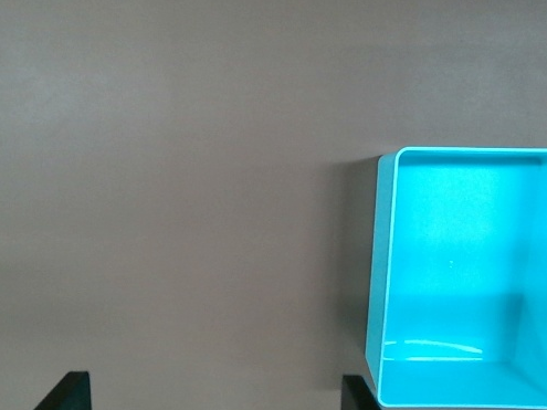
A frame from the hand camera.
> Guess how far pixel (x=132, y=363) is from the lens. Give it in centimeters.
61.5 centimeters.
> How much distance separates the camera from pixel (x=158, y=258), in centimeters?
59.5 centimeters.
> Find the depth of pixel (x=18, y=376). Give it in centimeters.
60.8 centimeters.
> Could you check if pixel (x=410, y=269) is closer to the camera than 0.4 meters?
No.
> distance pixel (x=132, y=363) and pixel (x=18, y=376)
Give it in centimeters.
17.7 centimeters.
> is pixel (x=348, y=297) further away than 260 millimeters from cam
Yes.
